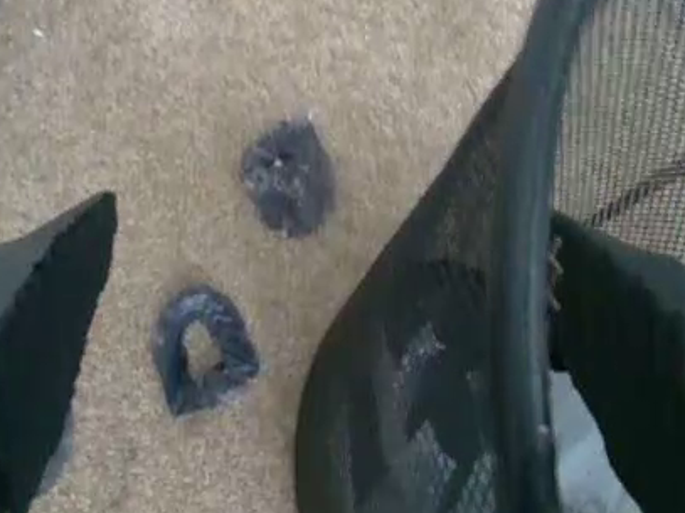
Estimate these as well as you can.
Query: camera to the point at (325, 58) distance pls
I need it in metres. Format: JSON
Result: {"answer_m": 0.390}
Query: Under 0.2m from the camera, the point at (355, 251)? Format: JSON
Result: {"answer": false}
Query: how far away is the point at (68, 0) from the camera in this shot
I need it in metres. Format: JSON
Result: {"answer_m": 0.339}
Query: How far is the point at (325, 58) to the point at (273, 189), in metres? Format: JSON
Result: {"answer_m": 0.087}
